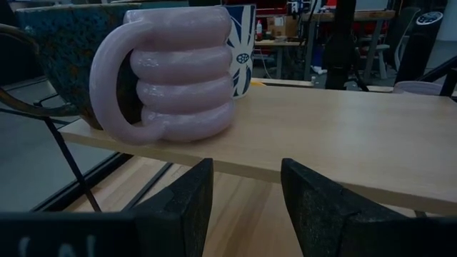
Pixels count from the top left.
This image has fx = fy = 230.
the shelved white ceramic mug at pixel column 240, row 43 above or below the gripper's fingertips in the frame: above
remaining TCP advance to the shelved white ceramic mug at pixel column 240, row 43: 18.0 cm
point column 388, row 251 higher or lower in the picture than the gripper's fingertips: lower
